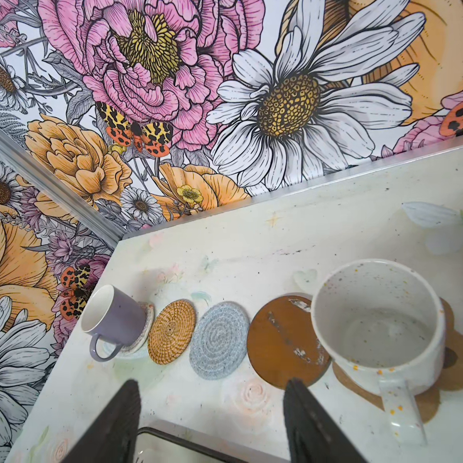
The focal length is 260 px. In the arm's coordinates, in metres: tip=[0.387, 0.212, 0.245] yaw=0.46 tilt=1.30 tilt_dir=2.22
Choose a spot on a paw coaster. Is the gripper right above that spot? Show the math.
Paw coaster: pixel (462, 361)
Going straight down, the gripper lands: below the picture
Error right in the picture ~ 0.116 m
Error up in the picture ~ 0.060 m
Picture right, in the arm's axes = (cos(yaw), sin(yaw)) = (cos(0.46), sin(0.46)) = (0.896, 0.444)
Picture up, in the arm's axes = (-sin(yaw), cos(yaw)) = (-0.444, 0.896)
Move = error right * picture right + error up * picture up = 0.116 * (0.896, 0.444) + 0.060 * (-0.444, 0.896) = (0.077, 0.105) m
Goal = tip + move = (0.387, 0.212) + (0.077, 0.105) = (0.464, 0.317) m
Length of the move = sqrt(0.077**2 + 0.105**2) = 0.130 m
Lined up (within 0.02 m)? 0.130 >= 0.02, so no
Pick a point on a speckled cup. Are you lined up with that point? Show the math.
Speckled cup: pixel (377, 320)
Going straight down, the gripper lands: below the picture
Error right in the picture ~ 0.068 m
Error up in the picture ~ 0.107 m
Picture right, in the arm's axes = (cos(yaw), sin(yaw)) = (cos(0.46), sin(0.46)) = (0.896, 0.444)
Picture up, in the arm's axes = (-sin(yaw), cos(yaw)) = (-0.444, 0.896)
Move = error right * picture right + error up * picture up = 0.068 * (0.896, 0.444) + 0.107 * (-0.444, 0.896) = (0.013, 0.126) m
Goal = tip + move = (0.387, 0.212) + (0.013, 0.126) = (0.400, 0.338) m
Length of the move = sqrt(0.013**2 + 0.126**2) = 0.127 m
Lined up (within 0.02 m)? 0.127 >= 0.02, so no
